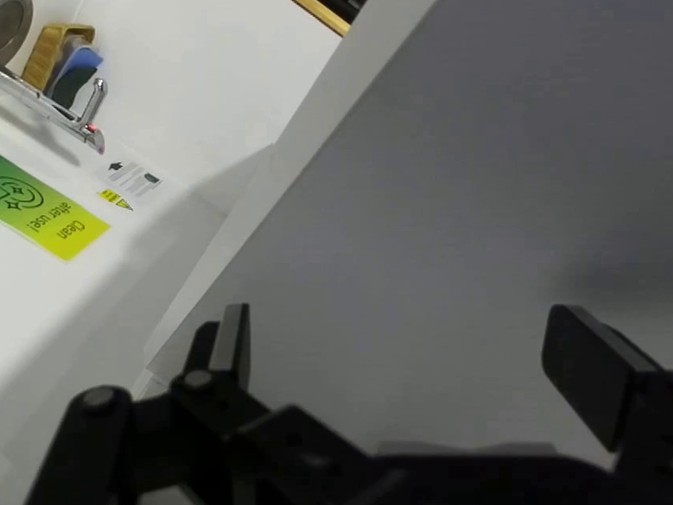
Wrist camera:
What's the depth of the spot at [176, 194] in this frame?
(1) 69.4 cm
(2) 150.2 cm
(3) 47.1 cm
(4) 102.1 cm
(2)
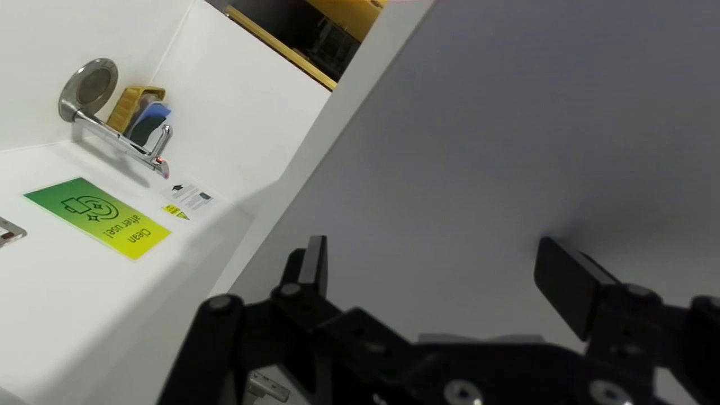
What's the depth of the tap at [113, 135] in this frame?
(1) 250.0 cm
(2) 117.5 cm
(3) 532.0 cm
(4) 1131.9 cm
(2)
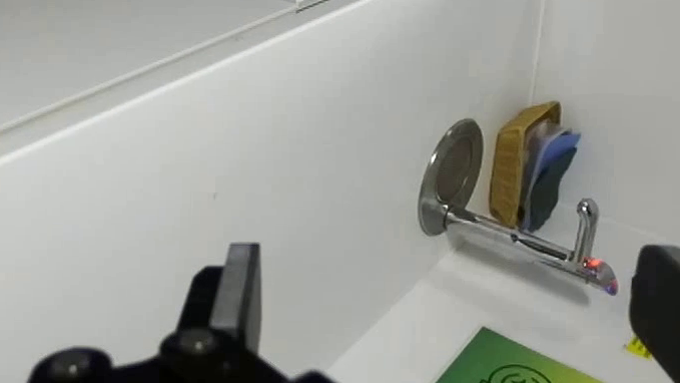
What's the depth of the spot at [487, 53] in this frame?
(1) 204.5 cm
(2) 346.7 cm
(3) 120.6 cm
(3)
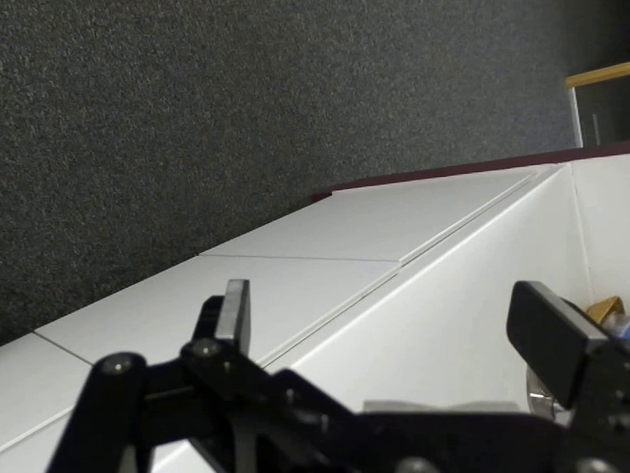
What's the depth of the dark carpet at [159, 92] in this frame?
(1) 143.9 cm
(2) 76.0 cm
(1)
